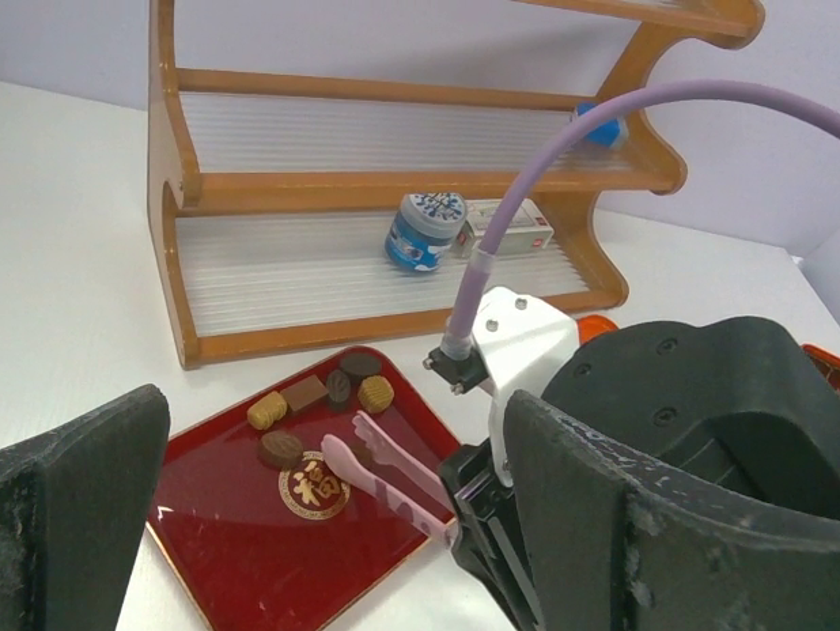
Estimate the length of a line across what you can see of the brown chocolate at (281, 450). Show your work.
Actual size ~ 3.4 cm
Opposite edges: (258, 442), (301, 457)
Apparent size = sqrt((301 - 258)**2 + (457 - 442)**2) = 46 px
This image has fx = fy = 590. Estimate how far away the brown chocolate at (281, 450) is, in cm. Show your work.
Distance from the camera = focal length * actual size / apparent size = 590 * 3.4 / 46 = 43.6 cm
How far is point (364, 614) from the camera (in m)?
0.406
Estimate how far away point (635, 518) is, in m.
0.080
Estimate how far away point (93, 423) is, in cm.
11.2
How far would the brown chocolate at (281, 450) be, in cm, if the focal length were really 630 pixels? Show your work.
Distance from the camera = focal length * actual size / apparent size = 630 * 3.4 / 46 = 46.6 cm
